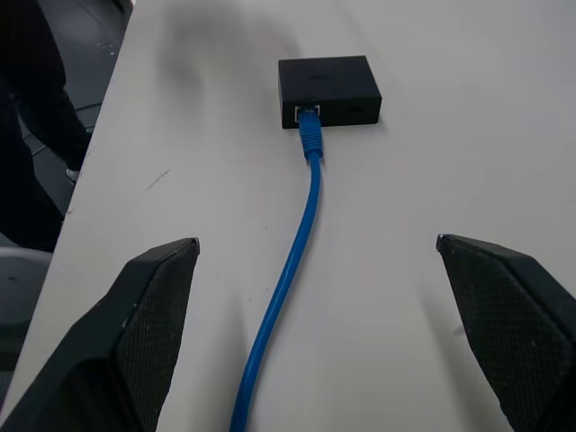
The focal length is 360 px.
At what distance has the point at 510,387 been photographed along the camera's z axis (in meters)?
0.071

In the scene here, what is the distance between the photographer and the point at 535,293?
66 mm

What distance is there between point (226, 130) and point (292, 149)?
0.042 m

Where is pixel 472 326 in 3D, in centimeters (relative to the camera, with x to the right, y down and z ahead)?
(4.6, 2.7, 8.6)

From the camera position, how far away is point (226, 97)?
0.224 m

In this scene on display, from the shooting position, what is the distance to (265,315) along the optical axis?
5.25 inches

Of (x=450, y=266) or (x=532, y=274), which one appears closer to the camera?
(x=532, y=274)

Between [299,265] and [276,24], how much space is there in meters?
0.214

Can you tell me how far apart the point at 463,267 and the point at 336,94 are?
134 millimetres

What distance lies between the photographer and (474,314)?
85mm

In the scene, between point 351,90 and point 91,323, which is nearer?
point 91,323

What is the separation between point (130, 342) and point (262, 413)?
7.4 cm

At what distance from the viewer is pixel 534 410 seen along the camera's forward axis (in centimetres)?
6.4

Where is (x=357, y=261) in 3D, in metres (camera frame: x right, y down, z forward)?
(0.032, 0.020, 0.151)

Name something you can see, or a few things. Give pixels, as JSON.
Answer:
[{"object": "blue Ethernet cable", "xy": [301, 234]}]

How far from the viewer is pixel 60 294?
0.478 ft

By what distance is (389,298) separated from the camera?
0.141 metres

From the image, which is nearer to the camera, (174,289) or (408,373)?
(174,289)
